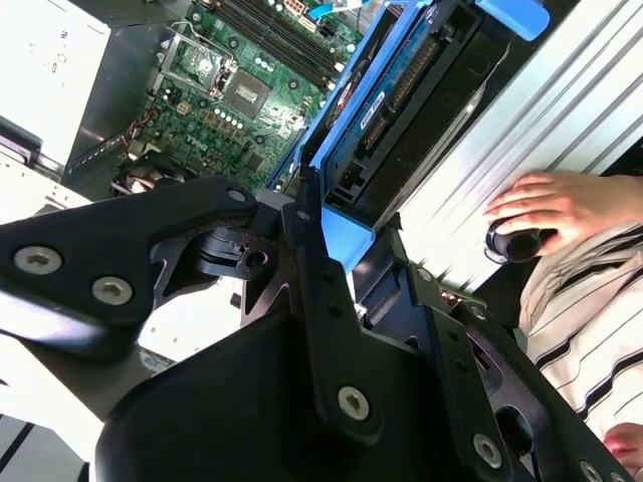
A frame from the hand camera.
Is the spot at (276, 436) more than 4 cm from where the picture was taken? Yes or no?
yes
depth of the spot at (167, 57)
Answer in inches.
16.0 in
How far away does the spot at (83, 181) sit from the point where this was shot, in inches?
14.3 in
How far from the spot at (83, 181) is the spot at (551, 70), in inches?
19.4 in
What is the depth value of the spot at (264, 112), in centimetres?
45.4 cm
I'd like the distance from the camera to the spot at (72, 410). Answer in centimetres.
6.1 cm
